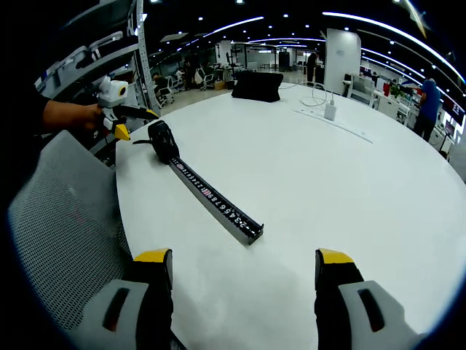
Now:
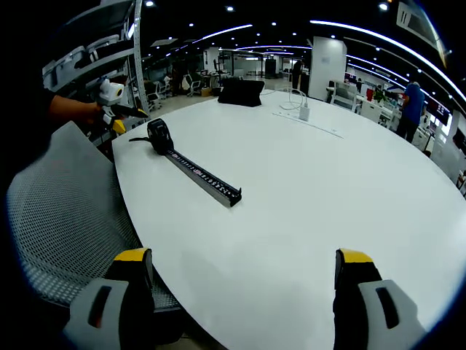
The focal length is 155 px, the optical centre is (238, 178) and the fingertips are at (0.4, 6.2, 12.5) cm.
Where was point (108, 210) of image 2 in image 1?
[106, 227]
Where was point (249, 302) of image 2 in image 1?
out of view
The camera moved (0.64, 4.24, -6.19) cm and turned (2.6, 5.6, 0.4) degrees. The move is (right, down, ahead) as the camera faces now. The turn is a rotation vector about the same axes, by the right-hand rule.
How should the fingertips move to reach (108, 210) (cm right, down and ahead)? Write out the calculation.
In image 1: (106, 227)
Lens distortion: too large to triangulate
Estimated depth ≈ 20.7 cm
Right of the camera ≈ -24.1 cm
Down from the camera ≈ 5.8 cm
Offset = (right, down, depth) - fingertips = (-24.1, 5.8, 20.7) - (0.4, 6.2, 12.5) = (-24.5, -0.4, 8.2) cm
Would the fingertips close on that exact spot? no
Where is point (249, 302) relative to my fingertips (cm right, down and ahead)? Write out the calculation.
In image 1: out of view, so can't triangulate
Estimated depth ≈ 13.3 cm
Right of the camera ≈ 1.2 cm
Down from the camera ≈ 13.9 cm
Offset = (right, down, depth) - fingertips = (1.2, 13.9, 13.3) - (0.4, 6.2, 12.5) = (0.8, 7.7, 0.8) cm
Would the fingertips close on that exact spot? no
